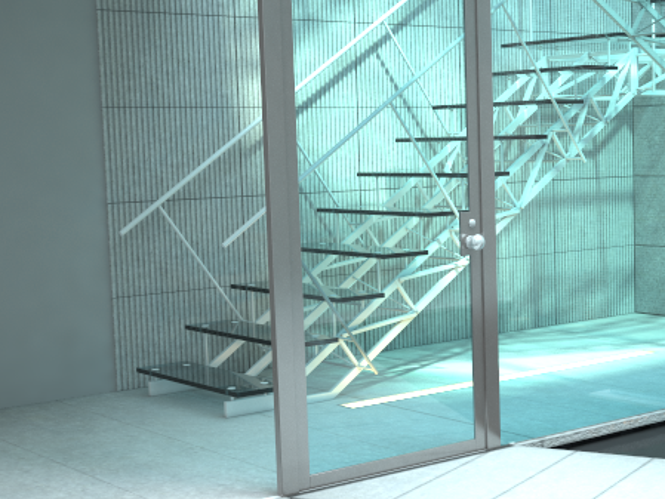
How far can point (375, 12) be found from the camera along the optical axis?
404 centimetres

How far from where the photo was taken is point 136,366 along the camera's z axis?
5832 millimetres

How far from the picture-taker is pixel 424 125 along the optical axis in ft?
13.7

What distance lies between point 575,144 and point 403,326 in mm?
955

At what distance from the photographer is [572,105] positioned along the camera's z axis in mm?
4522

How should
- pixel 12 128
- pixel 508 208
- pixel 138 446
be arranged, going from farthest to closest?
1. pixel 12 128
2. pixel 138 446
3. pixel 508 208

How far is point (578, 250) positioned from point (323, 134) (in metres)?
1.14

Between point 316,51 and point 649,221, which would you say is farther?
point 649,221

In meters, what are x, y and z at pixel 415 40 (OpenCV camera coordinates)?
(0.26, -0.65, 4.13)

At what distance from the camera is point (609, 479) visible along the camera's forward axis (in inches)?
154

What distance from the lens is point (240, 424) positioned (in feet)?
16.4

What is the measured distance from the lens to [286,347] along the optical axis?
12.8ft

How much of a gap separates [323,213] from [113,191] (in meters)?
1.98

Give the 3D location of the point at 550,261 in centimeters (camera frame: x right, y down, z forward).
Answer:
(75, 4, 450)

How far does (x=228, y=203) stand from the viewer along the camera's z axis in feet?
19.8

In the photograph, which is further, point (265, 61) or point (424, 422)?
point (424, 422)

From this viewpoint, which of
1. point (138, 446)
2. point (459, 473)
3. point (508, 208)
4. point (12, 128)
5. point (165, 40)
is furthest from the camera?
point (165, 40)

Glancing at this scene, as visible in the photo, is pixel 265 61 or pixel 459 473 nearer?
pixel 265 61

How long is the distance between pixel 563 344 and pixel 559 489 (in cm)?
83

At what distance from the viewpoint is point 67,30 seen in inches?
220

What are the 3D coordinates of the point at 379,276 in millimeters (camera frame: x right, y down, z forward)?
(148, 83, 4090)

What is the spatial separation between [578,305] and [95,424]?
6.22 feet

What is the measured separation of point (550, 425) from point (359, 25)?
1554 millimetres
